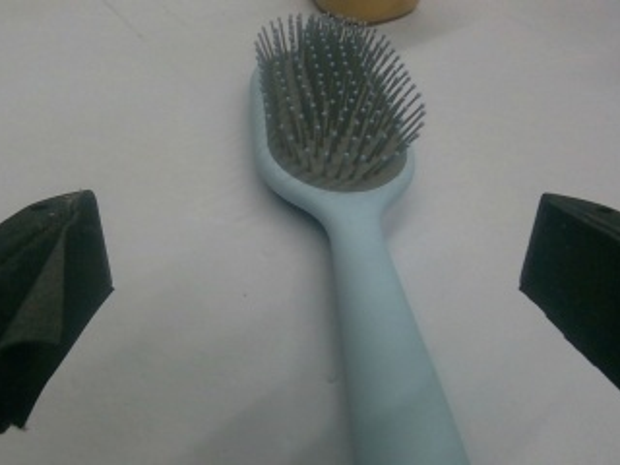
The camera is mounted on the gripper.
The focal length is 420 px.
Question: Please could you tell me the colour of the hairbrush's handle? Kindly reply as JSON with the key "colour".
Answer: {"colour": "light blue"}

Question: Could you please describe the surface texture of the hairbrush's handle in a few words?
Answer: Smooth and plain

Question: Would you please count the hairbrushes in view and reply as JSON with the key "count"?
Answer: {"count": 1}

Question: depth of the brush handle near (378,310)
Answer in a sentence.
Answer: The camera is 0.139 m from the brush handle near (378,310).

